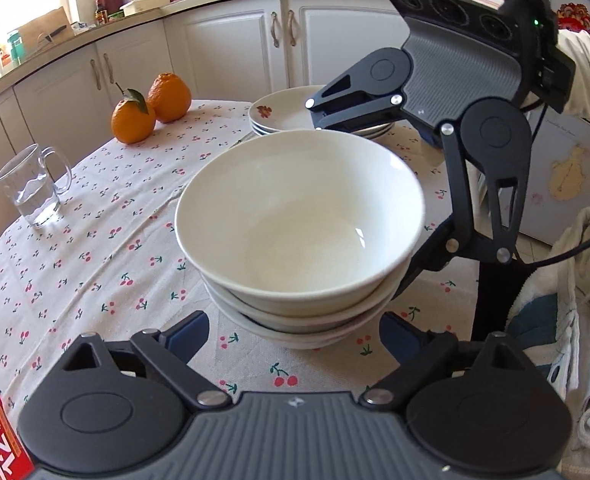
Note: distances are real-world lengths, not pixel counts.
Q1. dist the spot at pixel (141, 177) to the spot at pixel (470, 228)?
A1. Best guess: 0.35 meters.

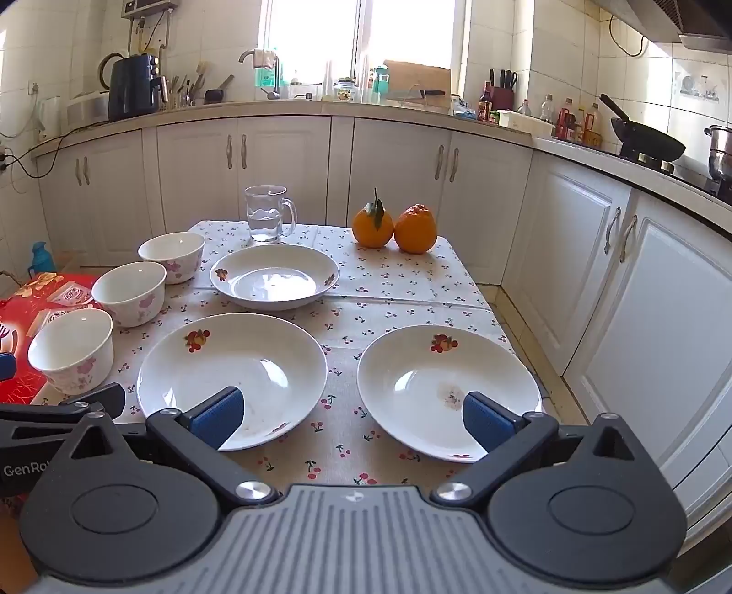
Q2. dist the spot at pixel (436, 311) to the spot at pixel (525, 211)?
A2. Best guess: 1.11 meters.

